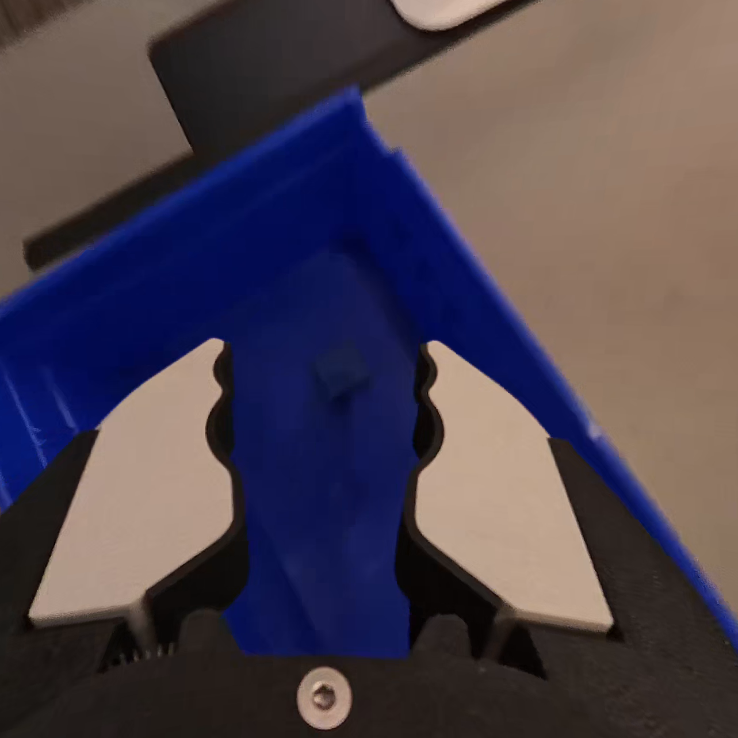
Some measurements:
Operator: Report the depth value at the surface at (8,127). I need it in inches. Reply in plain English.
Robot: I'd say 12.5 inches.
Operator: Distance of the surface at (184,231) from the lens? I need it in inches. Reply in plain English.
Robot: 8.1 inches.
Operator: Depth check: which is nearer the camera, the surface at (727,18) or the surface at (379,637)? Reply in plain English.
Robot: The surface at (379,637), it seems.
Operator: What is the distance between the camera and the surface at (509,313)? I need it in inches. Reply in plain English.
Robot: The depth is 6.9 inches.
